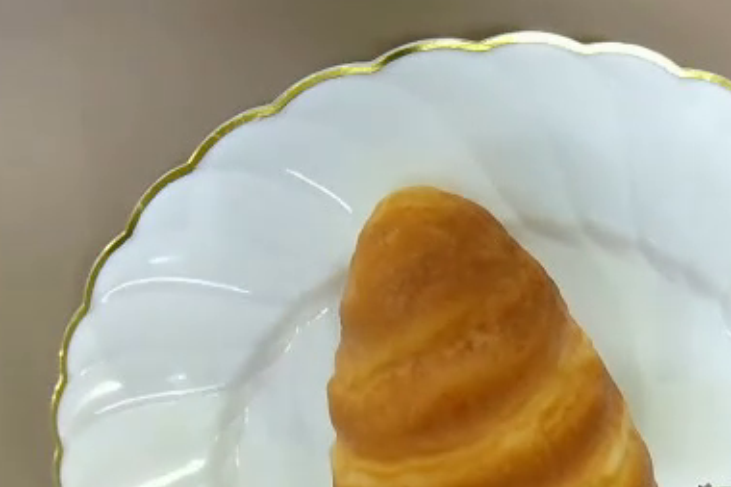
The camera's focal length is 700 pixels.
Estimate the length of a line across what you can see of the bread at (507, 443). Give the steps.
True size ≈ 6.4 cm
Edge pixels: (332, 453), (642, 437)
Apparent size = √((642 − 332)² + (453 − 437)²) = 310 px
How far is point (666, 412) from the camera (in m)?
0.16
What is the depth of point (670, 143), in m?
0.13
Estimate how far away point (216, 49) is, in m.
0.13
